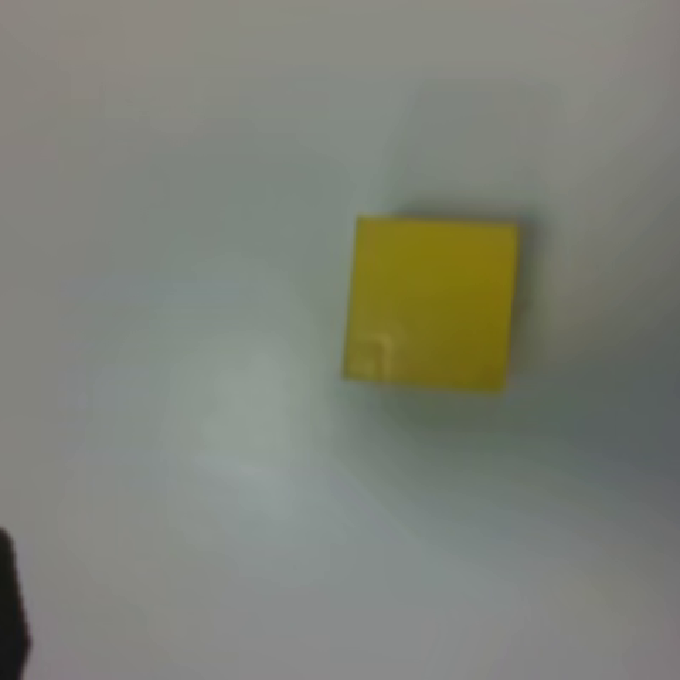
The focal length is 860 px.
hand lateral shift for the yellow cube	2.5 cm right
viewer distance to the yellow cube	20.9 cm
